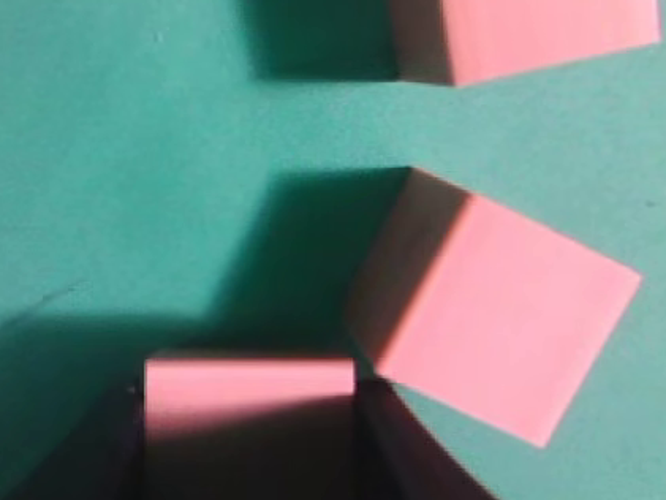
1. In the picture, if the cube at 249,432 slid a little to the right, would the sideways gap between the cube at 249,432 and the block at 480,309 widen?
no
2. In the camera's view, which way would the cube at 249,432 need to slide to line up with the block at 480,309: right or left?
right
